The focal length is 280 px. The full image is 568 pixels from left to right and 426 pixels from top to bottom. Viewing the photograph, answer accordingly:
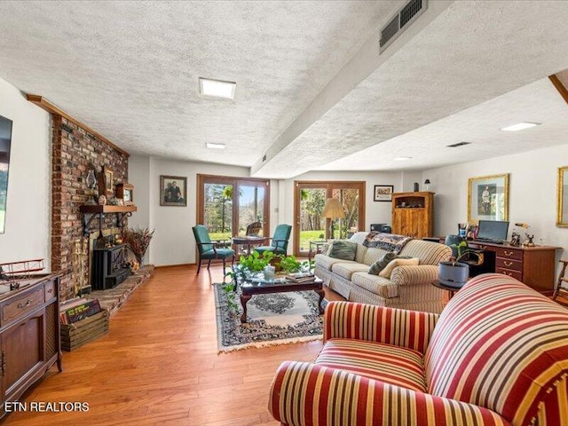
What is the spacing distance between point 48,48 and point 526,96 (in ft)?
12.5

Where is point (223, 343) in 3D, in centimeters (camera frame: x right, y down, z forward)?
(-57, 122, 261)

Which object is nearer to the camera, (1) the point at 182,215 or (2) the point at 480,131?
(2) the point at 480,131

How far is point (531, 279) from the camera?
4191mm

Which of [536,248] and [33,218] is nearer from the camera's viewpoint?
[33,218]

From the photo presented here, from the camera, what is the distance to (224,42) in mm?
1777

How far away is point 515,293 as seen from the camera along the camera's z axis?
3.89ft

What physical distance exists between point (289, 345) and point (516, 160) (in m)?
5.19

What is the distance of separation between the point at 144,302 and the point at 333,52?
3693 mm

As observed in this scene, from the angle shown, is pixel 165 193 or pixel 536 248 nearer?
pixel 536 248

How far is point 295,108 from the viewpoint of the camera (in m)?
2.91

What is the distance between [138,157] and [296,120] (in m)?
3.90

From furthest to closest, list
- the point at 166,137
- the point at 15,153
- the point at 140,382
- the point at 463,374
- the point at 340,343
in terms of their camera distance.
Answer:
the point at 166,137 > the point at 15,153 > the point at 140,382 > the point at 340,343 > the point at 463,374

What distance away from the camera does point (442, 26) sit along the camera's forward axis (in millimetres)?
1281

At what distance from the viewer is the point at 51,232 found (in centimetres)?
306

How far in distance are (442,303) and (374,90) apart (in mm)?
2828

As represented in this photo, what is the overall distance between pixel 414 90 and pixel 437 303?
2415 millimetres

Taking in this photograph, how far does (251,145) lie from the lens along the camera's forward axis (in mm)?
4551

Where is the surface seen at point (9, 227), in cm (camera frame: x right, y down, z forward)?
(-238, 13, 243)

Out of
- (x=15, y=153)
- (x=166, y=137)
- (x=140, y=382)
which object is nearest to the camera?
(x=140, y=382)

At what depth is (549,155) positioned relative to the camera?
446 centimetres

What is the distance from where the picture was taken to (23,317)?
1780 millimetres

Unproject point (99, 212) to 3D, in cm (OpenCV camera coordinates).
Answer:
(-243, -1, 371)
